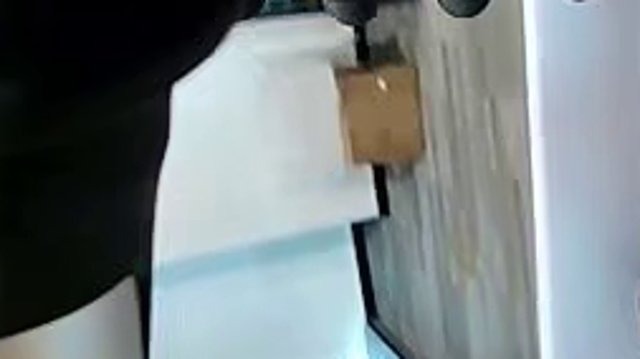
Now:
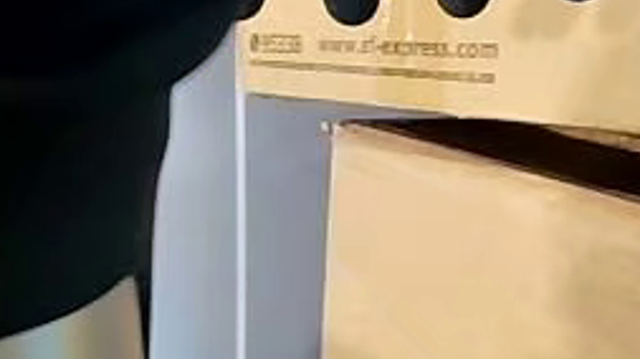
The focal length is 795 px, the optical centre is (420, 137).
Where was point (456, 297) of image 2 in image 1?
out of view
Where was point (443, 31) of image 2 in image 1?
out of view
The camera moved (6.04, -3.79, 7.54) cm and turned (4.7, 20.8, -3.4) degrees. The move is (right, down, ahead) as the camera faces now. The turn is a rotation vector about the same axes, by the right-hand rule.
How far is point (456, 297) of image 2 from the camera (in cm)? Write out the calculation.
Same point in image 1: out of view, so can't triangulate
Depth by eye ~ 34.0 cm
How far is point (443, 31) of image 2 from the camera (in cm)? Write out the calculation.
Same point in image 1: out of view, so can't triangulate
Depth by eye ~ 28.5 cm
